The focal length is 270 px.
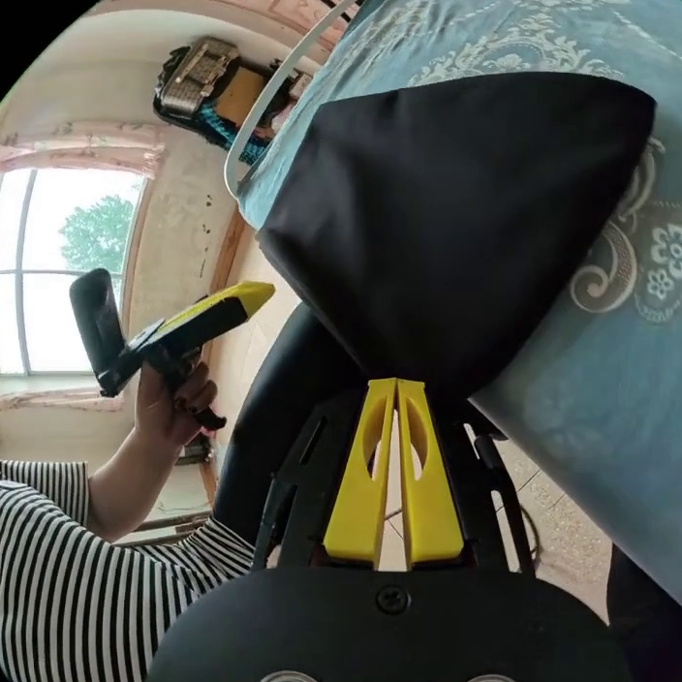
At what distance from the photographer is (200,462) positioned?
12.434 ft

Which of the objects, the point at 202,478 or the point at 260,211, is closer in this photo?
the point at 260,211

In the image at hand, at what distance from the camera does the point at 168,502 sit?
3.198 meters

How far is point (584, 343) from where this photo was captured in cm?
13.4

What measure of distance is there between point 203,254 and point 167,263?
45.9cm

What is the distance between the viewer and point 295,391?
32.8 centimetres

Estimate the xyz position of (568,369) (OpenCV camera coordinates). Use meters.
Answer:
(0.153, 0.014, 0.141)

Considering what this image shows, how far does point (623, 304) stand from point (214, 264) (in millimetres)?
3742

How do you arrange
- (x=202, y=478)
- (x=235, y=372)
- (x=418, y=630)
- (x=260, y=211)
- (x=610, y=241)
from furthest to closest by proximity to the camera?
1. (x=202, y=478)
2. (x=235, y=372)
3. (x=260, y=211)
4. (x=610, y=241)
5. (x=418, y=630)

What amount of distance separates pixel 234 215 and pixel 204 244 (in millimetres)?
483

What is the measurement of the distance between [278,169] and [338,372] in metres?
0.612

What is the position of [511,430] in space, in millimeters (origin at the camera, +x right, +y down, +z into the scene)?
(128, 65, 170)

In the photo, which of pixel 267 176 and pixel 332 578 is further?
pixel 267 176

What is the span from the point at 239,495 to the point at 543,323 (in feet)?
1.304

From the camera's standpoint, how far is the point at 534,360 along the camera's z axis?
162mm

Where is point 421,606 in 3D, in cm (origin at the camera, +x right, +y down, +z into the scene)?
(1.3, 4.9, 3.3)

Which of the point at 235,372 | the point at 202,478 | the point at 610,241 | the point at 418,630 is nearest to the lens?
the point at 418,630

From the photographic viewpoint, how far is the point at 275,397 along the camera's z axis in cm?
33.6

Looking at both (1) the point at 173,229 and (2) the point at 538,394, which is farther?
(1) the point at 173,229

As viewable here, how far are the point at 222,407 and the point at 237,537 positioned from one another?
3150 mm

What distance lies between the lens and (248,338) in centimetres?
247.3

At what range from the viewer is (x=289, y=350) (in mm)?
350

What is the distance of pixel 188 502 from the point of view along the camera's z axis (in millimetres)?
3356
